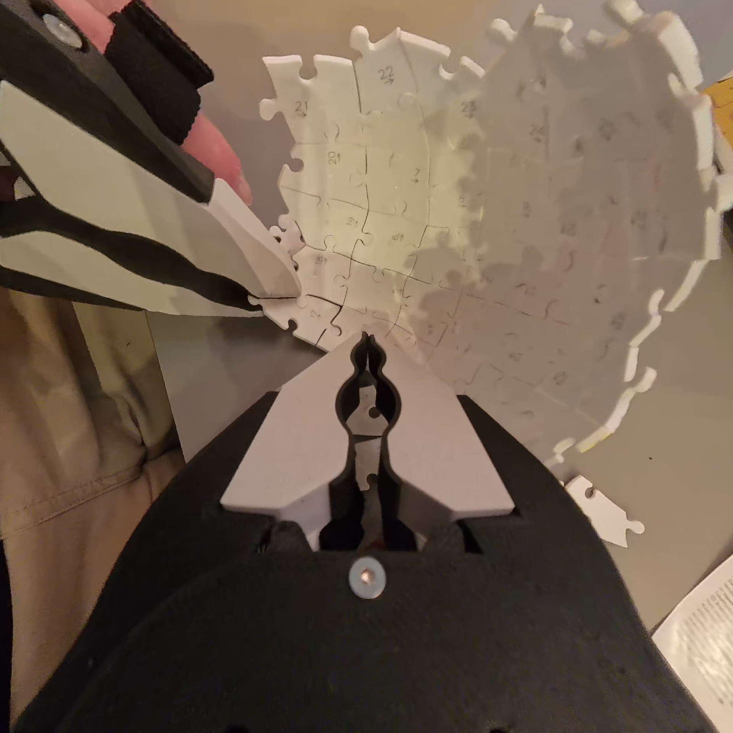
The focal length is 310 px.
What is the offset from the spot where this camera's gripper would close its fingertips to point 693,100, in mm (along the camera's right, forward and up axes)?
(62, -94, 36)

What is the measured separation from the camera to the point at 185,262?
117mm

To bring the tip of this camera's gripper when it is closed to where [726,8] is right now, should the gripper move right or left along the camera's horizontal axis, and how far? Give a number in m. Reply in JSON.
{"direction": "right", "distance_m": 0.254}

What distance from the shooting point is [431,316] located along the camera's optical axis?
0.463ft

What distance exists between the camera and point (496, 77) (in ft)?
0.291

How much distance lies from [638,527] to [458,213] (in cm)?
17.3

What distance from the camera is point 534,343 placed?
104 millimetres

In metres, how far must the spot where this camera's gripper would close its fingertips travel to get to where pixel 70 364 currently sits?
0.153

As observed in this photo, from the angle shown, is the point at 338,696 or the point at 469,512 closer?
the point at 338,696

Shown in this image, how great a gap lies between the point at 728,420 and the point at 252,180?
289 mm

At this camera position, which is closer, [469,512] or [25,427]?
[469,512]

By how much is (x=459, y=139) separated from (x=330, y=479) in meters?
0.117

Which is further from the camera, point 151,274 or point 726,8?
point 726,8

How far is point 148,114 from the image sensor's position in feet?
0.273

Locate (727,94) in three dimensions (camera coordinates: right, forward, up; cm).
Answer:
(19.7, 16.8, 14.9)

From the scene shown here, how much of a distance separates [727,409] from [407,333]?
184 millimetres

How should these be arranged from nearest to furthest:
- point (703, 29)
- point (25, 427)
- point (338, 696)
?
point (338, 696) → point (25, 427) → point (703, 29)

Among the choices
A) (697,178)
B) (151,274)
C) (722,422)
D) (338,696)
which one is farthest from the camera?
(722,422)

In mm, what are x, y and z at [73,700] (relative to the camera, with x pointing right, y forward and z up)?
(-39, 40, -44)

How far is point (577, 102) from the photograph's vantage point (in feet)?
0.251

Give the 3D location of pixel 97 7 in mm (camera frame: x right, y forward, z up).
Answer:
(-69, 79, 92)

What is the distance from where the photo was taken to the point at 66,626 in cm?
13.0

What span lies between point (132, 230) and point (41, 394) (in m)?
0.115

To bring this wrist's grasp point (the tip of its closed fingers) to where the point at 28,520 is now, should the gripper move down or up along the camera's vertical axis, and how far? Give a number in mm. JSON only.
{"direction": "down", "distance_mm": 79}

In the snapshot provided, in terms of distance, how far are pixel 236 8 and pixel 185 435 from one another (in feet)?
0.807

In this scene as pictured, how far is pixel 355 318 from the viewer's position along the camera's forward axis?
153 millimetres

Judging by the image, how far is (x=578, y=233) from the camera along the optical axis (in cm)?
8.9
